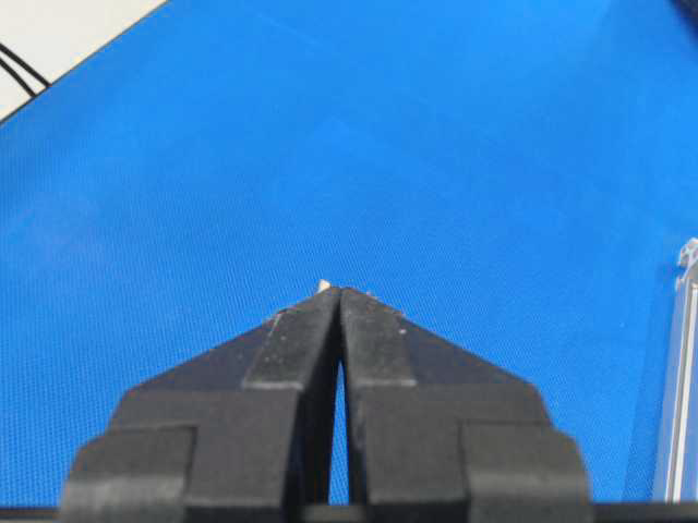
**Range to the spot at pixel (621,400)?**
27.7 cm

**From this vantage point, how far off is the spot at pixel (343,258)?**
29.1 cm

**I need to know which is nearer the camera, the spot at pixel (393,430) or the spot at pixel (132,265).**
the spot at pixel (393,430)

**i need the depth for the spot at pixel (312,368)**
10.6 cm

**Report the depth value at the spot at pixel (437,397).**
9.0 cm

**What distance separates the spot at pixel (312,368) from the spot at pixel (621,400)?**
20.8 cm

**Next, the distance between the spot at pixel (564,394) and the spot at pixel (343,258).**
10.2 cm

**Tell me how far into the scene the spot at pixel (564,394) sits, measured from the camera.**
27.3 cm

